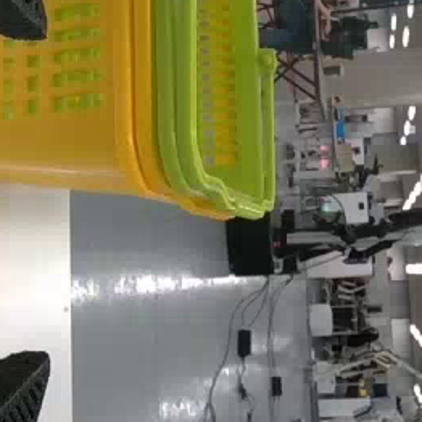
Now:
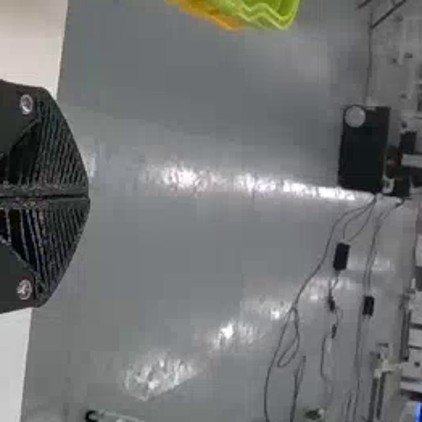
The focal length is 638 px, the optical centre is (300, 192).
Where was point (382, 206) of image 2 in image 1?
[274, 286]
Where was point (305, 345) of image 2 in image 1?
out of view
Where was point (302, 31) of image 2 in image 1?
hidden
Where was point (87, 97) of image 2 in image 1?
out of view
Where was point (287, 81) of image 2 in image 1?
hidden
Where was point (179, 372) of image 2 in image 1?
out of view
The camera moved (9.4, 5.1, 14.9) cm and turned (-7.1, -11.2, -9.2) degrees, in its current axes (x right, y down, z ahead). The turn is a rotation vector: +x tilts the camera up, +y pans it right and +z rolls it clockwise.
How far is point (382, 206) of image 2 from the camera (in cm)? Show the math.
Same point in image 1: (274, 286)
Lens distortion: small
Without the rotation = (274, 286) rotated by (7.1, 11.2, 9.2) degrees = (390, 212)
Parallax in x = 390 - 382 = 8 px, too small to triangulate
Depth ≈ 622.7 cm
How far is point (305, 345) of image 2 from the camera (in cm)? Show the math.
Same point in image 1: out of view, so can't triangulate
Depth ≈ 414.1 cm
